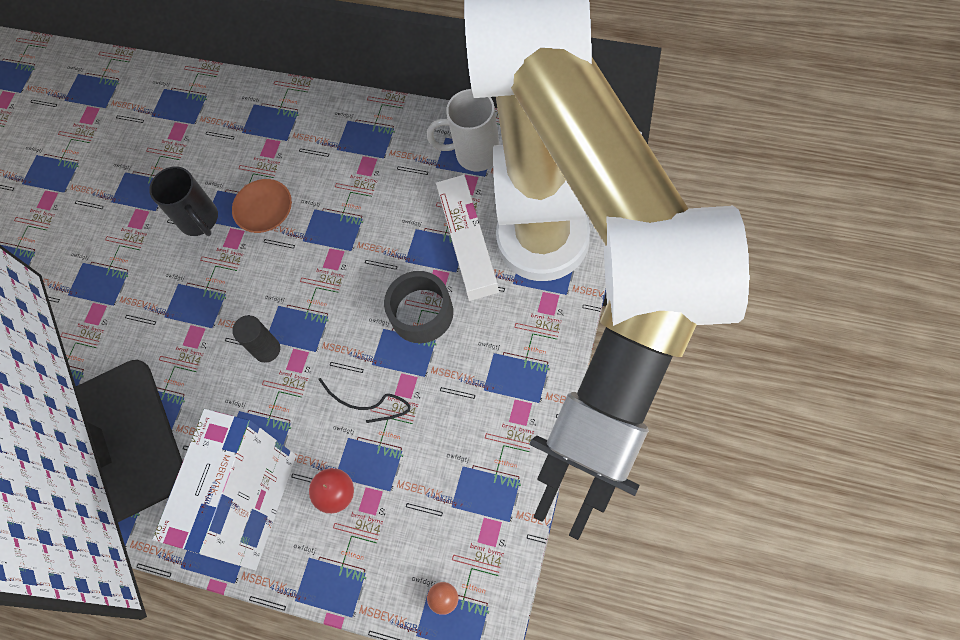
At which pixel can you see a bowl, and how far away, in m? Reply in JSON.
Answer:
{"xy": [261, 205], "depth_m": 1.360}

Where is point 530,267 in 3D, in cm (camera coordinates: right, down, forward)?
(7.3, -7.6, 123.9)

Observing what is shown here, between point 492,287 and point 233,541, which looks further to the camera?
point 492,287

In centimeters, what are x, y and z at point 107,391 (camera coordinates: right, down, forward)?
(-54.6, 10.5, 126.0)

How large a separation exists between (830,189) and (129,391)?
1.640 meters

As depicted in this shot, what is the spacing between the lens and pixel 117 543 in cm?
108.8

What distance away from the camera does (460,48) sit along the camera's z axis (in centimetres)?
127.1

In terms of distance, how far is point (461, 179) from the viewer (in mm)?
1305

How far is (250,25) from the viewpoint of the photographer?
4.452ft

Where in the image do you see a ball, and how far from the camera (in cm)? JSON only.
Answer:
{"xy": [442, 598], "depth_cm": 107.6}

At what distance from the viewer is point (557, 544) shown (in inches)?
72.08

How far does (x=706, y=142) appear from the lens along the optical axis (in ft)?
7.078

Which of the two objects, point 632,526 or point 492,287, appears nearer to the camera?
point 492,287

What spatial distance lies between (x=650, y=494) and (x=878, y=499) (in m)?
0.470

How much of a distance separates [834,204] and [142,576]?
1809 millimetres

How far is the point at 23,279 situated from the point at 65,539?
418 millimetres

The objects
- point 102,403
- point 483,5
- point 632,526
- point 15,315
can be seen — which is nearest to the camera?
point 483,5

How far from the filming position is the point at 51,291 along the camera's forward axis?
1.345m

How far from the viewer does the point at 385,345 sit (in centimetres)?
125.4
